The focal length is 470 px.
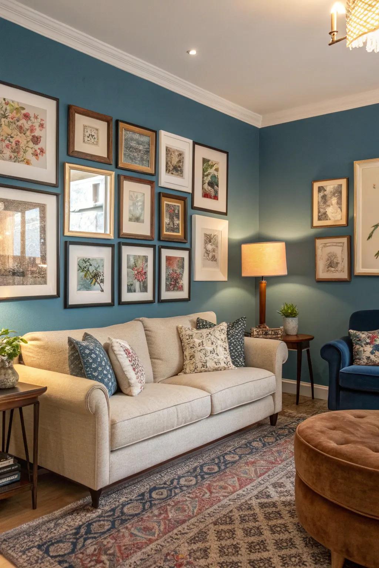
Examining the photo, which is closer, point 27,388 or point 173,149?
point 27,388

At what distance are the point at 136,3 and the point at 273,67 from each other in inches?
54.8

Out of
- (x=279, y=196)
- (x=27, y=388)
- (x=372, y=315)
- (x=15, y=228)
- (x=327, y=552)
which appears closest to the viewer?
(x=327, y=552)

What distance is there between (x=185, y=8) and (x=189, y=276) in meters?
2.20

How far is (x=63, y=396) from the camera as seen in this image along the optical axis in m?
2.46

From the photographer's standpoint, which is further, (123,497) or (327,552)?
(123,497)

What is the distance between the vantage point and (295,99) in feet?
15.4

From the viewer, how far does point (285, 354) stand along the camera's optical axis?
3.87 metres

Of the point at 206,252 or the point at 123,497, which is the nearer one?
the point at 123,497

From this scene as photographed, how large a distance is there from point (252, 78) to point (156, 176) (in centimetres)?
121

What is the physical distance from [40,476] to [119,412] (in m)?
0.74

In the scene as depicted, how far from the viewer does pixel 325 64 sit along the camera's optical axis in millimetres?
3846

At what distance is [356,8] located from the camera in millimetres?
2340

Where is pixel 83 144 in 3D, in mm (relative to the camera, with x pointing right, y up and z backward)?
(-778, 1026, -3467)

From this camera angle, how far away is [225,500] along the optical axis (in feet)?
8.27

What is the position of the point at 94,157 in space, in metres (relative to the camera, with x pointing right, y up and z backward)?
(-0.71, 0.95, -3.54)

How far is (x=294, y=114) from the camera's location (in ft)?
16.3

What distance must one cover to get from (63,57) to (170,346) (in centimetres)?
223

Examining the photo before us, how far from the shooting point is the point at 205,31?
3336mm

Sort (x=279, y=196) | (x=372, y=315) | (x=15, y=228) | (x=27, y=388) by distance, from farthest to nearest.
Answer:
1. (x=279, y=196)
2. (x=372, y=315)
3. (x=15, y=228)
4. (x=27, y=388)

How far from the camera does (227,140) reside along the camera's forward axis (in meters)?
4.86

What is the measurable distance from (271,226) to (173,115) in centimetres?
168

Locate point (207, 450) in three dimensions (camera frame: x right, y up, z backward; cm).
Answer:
(12, -116, -327)
